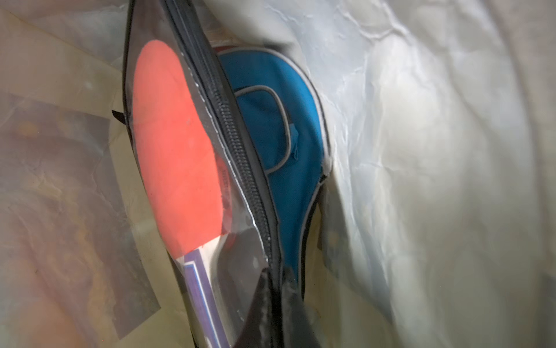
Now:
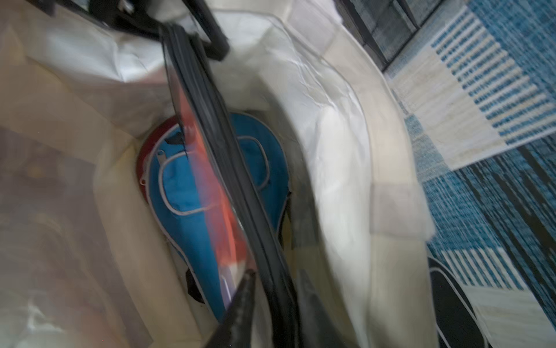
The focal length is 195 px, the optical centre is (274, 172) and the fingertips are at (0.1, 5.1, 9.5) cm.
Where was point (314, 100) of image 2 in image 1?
[360, 26]
